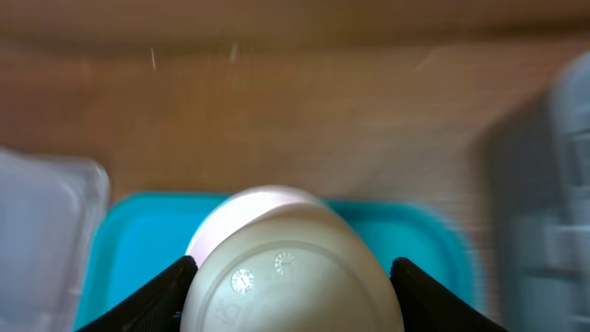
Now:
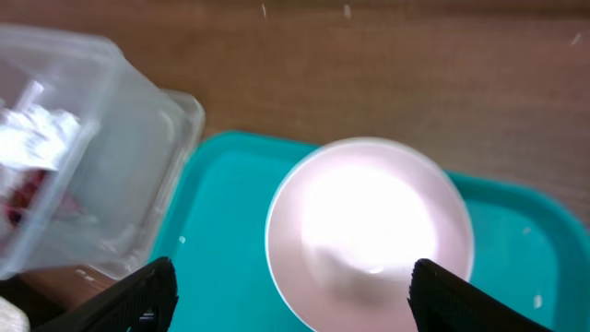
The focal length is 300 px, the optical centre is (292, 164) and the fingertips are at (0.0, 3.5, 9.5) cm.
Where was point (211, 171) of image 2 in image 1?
[124, 238]
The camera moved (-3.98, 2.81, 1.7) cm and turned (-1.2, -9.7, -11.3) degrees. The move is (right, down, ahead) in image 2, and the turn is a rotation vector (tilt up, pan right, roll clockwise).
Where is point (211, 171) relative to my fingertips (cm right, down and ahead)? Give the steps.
In image 1: (124, 238)
Lens distortion: small
With the camera's turn undone = (124, 238) rotated by (1.2, 9.7, 11.3) degrees = (176, 199)
Shift in x = 176 - 211 = -35 px
Pixels from centre = 176 - 292 = -116 px
Depth = (focal length * move right - pixels from centre * move ahead) / shift = (300 * (-3.98) - (-116) * 1.7) / (-35) = (-1194 - (-197.2)) / (-35) = -996.8 / (-35) = 28.5 cm
Right of the camera = (x - centre x) * depth / focal length = (211 - 292) * 28.5 / 300 = -7.7 cm
Down from the camera = (y - centre y) * depth / focal length = (171 - 164) * 28.5 / 300 = 0.7 cm
Offset = (right, down, depth) - fingertips = (-7.7, 0.7, 28.5) - (0.0, 3.5, 9.5) = (-7.7, -2.8, 19.0) cm
Between the fingers? no
